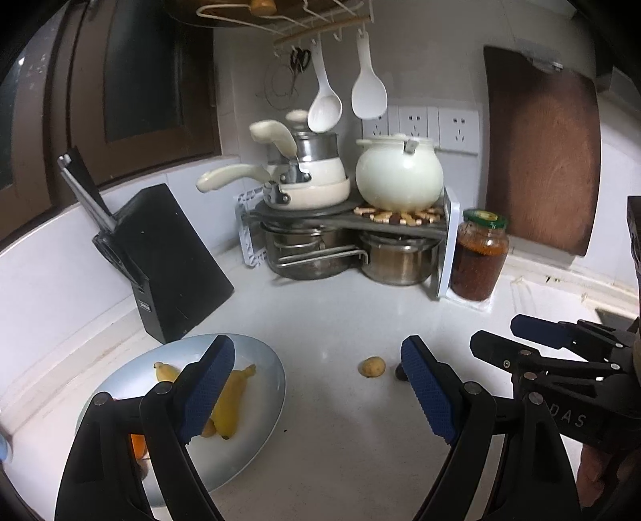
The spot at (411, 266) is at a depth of 16.1 inches.
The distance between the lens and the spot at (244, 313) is 15.7 inches.
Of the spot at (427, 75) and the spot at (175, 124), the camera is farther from the spot at (175, 124).
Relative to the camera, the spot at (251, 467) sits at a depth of 7.0 inches.
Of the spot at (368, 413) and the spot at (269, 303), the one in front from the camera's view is the spot at (368, 413).
